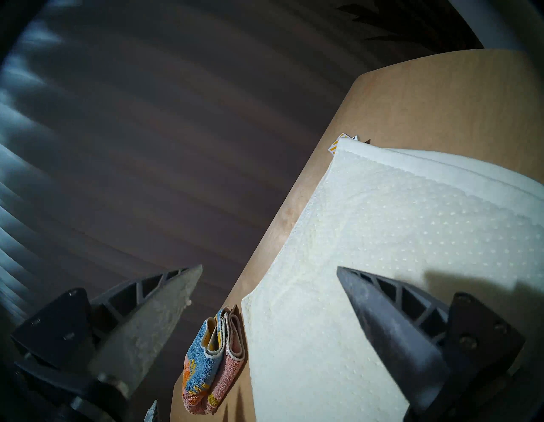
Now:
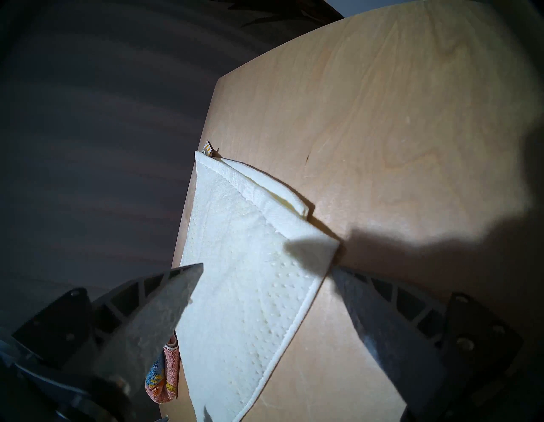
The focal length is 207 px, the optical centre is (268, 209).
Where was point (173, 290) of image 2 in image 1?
on the gripper
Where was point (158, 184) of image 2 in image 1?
[243, 179]
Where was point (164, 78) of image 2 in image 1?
[277, 76]
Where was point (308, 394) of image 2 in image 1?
out of view
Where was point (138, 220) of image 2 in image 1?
[213, 208]
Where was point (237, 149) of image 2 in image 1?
[421, 138]
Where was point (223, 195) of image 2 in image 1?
[399, 188]
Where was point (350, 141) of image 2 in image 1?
out of view
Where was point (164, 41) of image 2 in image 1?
[284, 39]
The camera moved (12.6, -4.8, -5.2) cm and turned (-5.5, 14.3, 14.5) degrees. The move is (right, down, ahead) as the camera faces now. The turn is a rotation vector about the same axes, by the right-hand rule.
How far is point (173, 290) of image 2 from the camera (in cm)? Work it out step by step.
Match in image 1: it moves with the camera, so can't triangulate
Depth: about 8.4 cm
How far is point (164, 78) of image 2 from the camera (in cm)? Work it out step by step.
Match in image 1: (277, 76)
Lens distortion: too large to triangulate
Depth: about 77.6 cm
